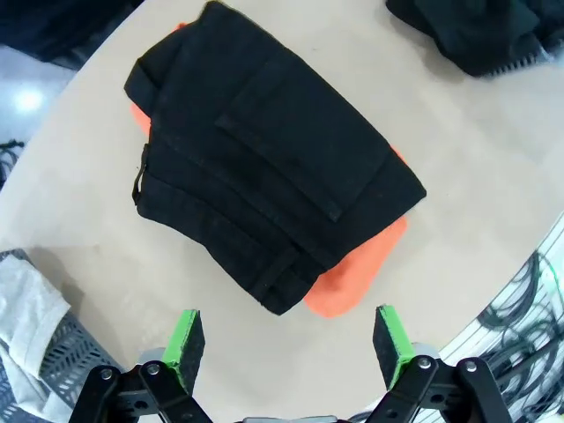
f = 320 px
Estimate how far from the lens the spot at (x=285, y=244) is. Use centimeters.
26.1cm
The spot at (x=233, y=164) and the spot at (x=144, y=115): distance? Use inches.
4.6in
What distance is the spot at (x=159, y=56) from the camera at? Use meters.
0.244m
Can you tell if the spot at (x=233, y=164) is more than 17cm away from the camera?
Yep
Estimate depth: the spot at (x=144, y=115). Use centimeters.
28.6cm
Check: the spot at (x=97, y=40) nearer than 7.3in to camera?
Nope
